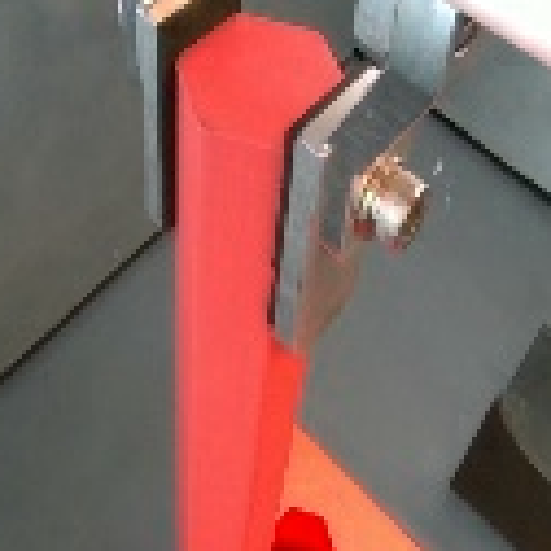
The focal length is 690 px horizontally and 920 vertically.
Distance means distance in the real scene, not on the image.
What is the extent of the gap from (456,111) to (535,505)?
11.99 inches

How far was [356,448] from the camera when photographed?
45.0 cm

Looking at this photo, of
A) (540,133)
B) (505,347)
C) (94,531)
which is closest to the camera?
(94,531)

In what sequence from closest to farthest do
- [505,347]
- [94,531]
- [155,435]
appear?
[94,531] → [155,435] → [505,347]

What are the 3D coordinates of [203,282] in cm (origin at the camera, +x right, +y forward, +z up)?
(-1.5, 14.3, -0.1)

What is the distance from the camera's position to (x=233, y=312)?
0.146 m

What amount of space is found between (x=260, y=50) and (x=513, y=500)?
334 millimetres

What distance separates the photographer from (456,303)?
1.729 feet

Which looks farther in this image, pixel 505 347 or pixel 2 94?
pixel 505 347

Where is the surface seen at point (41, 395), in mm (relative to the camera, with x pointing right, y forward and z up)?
(-154, 436, -59)

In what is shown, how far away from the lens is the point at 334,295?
0.455ft

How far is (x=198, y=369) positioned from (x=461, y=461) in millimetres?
337

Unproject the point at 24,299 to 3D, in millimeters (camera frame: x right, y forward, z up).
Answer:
(-167, 443, -11)

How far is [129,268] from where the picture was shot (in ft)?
1.647

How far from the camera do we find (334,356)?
1.595ft

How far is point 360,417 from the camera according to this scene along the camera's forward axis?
0.463 metres

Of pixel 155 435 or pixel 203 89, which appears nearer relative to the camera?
pixel 203 89

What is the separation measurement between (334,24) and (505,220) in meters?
0.204

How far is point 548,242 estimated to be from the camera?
0.575 meters

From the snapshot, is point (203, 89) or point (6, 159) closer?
point (203, 89)

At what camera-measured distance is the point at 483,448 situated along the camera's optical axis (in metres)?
0.411

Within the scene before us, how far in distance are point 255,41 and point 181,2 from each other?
16 millimetres

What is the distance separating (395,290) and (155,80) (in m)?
0.407
